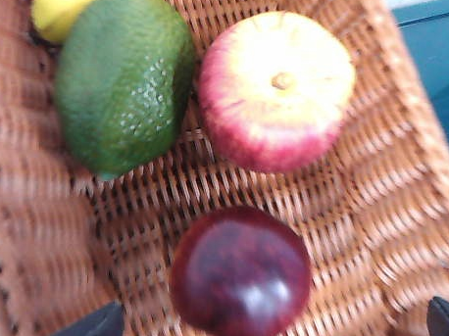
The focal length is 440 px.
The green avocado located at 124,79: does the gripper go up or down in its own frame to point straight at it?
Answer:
up
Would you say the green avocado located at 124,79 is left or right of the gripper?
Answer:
left
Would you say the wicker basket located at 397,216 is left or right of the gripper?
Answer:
right
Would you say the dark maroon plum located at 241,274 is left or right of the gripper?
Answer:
left
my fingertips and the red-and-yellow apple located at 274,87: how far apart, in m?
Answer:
about 0.10 metres
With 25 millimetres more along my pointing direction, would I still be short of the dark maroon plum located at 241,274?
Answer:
yes
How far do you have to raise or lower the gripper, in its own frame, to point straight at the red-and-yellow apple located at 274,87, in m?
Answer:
up by 0.05 metres
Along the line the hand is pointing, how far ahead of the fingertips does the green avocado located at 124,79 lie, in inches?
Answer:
about 3 inches
